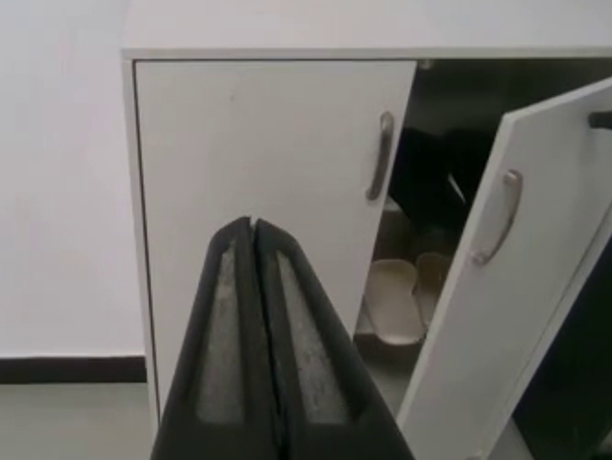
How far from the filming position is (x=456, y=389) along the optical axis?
86.1 centimetres

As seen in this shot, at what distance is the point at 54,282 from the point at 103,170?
10.91 inches

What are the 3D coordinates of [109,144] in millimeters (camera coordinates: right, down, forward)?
(-317, -138, 943)

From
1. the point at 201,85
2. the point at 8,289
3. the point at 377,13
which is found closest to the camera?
the point at 201,85

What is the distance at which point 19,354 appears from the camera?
1190 mm

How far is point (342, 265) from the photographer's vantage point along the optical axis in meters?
0.768

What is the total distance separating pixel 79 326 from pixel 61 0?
0.642m

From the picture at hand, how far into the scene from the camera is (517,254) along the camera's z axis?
0.724 meters

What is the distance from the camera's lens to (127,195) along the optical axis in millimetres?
998

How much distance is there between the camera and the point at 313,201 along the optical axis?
2.285 ft

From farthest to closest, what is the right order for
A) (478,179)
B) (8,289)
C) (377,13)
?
(8,289), (478,179), (377,13)

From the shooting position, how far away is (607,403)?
107.5cm

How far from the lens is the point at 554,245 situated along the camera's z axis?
0.768 meters

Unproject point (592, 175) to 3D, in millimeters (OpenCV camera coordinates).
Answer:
(304, -57, 719)

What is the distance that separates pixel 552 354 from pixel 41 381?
103.6cm

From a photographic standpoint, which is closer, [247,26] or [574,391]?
[247,26]

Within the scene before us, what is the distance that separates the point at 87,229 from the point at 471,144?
64.0 centimetres

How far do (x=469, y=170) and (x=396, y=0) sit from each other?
0.887 ft

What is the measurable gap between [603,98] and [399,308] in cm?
45.7

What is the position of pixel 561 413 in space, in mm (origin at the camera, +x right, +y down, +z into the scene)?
(464, 341, 1192)

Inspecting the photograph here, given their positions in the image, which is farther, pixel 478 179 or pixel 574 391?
pixel 574 391

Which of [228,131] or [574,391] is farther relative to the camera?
[574,391]

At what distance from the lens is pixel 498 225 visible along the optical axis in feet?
2.165
